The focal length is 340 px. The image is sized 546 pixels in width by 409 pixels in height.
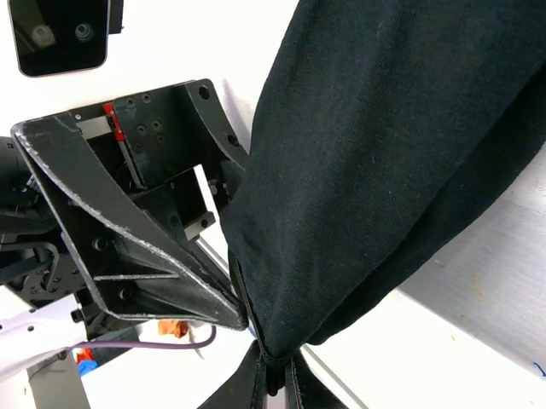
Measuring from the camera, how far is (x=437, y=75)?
0.091m

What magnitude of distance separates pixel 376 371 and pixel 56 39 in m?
0.290

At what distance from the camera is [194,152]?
197 mm

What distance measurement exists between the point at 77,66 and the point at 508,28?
16.9 centimetres

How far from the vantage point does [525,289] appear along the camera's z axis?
0.121 metres

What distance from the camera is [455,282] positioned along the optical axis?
0.487ft

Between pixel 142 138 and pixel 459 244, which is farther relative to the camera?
pixel 142 138

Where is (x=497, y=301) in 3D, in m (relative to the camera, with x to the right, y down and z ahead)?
(0.088, 0.037, 0.134)

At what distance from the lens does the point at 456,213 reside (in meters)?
0.113

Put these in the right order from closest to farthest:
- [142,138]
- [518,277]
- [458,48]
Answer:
[458,48], [518,277], [142,138]

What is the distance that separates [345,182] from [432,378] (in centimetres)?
16.3

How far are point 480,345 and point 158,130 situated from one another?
0.192 meters

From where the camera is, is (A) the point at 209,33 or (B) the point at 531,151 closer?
(B) the point at 531,151

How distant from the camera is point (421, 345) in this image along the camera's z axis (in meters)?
0.196

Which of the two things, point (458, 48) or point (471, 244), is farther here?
point (471, 244)

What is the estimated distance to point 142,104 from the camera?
173 mm

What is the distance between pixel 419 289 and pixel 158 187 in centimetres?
14.6

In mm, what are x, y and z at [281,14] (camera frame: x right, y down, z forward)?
(1, -92, 155)

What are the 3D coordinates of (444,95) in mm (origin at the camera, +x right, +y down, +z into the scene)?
(45, -31, 91)

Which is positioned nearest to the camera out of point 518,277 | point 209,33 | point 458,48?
point 458,48

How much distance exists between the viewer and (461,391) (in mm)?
185

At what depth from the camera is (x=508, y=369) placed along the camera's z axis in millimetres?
147
